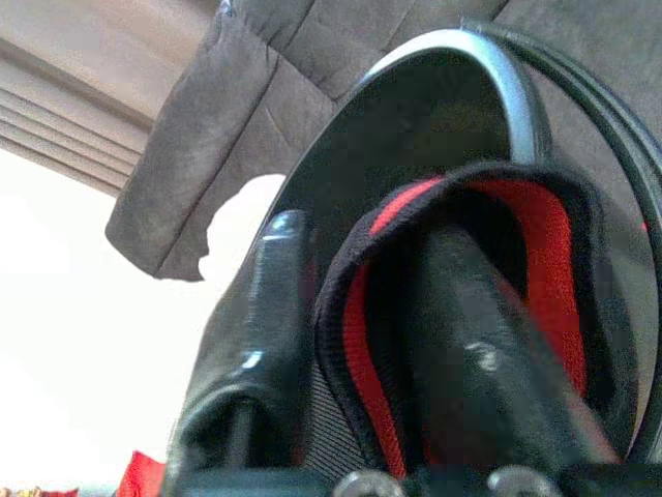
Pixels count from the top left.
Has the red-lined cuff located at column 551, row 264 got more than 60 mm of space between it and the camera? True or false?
True.

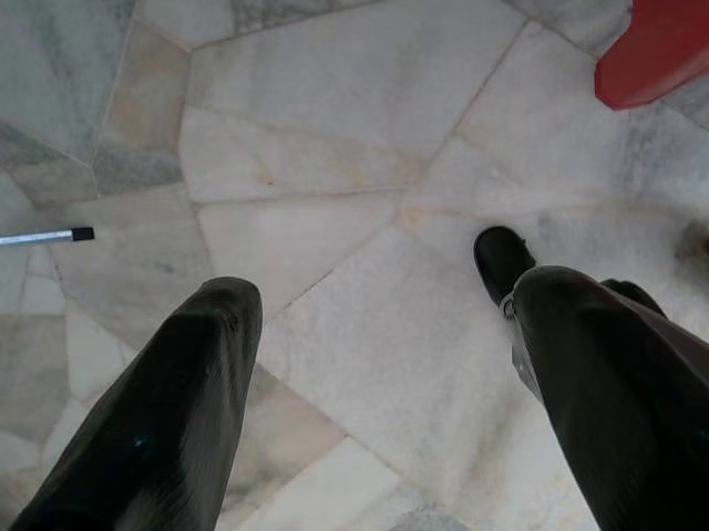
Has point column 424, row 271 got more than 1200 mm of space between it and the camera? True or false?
False.

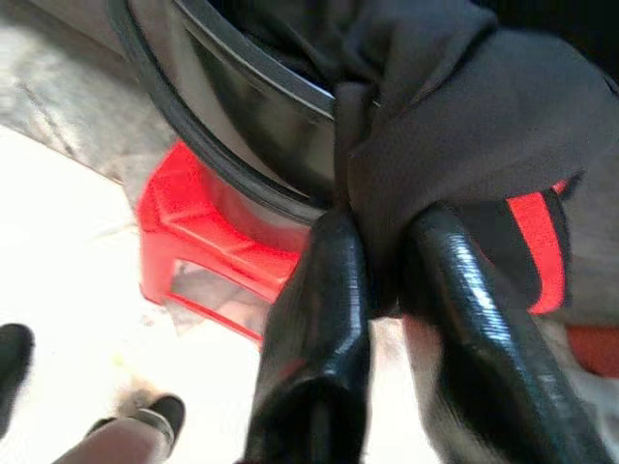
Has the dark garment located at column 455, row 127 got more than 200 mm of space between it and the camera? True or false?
False.

